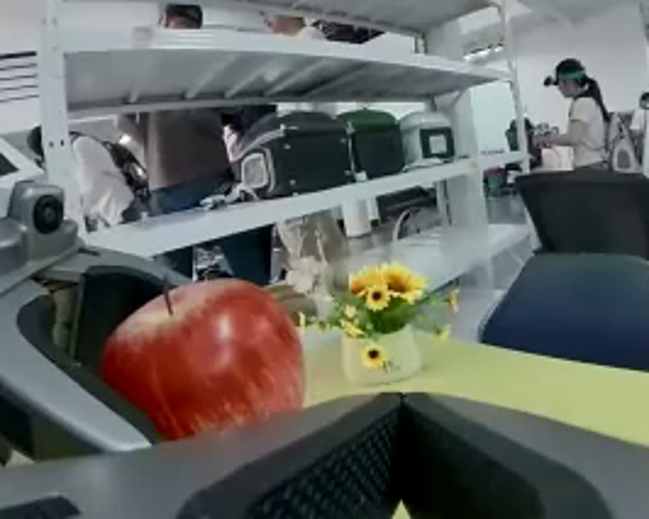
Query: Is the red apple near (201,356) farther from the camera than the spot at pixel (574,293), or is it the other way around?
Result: The spot at pixel (574,293).
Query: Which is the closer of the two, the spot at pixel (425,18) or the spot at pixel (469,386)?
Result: The spot at pixel (469,386).
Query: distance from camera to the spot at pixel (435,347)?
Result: 622 mm.
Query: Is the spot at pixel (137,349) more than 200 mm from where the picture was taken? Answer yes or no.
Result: No.
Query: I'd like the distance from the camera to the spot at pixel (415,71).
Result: 1326 mm.
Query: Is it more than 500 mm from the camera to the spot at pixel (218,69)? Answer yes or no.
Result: Yes.
